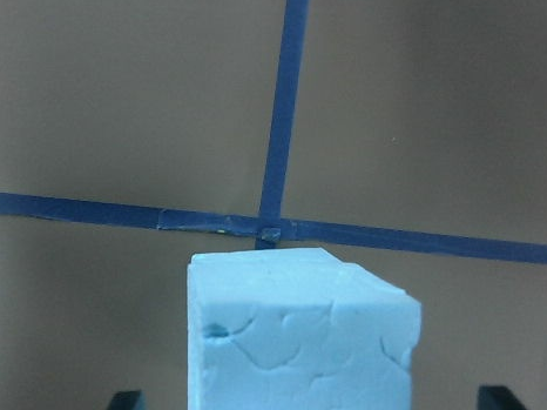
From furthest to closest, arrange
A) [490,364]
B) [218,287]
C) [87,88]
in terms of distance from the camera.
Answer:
1. [490,364]
2. [87,88]
3. [218,287]

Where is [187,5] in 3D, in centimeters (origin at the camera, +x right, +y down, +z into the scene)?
(-4.1, -9.4, 25.5)

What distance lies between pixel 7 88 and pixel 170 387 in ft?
0.530

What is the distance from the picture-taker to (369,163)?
0.890 feet

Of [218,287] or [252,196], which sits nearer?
[218,287]

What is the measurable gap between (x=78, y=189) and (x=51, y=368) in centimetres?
8.7

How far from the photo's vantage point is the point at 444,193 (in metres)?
0.277

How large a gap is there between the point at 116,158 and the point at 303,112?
92 millimetres

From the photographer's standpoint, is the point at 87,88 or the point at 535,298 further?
the point at 535,298

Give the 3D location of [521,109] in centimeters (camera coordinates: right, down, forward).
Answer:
(12.8, -4.9, 28.0)

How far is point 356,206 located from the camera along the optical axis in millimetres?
272

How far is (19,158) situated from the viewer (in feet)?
0.821

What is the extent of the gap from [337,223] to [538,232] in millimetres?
108

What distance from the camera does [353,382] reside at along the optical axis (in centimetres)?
16.6

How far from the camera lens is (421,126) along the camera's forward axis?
10.78 inches

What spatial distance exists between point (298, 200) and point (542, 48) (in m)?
0.149

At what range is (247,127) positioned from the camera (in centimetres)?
26.3

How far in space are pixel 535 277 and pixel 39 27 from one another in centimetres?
27.6

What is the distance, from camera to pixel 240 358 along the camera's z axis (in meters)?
0.157

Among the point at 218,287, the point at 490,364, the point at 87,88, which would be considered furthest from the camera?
the point at 490,364

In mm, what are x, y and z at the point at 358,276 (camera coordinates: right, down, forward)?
(33, 28, 213)

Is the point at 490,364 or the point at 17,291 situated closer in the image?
the point at 17,291

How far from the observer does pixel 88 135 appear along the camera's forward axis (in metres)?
0.254
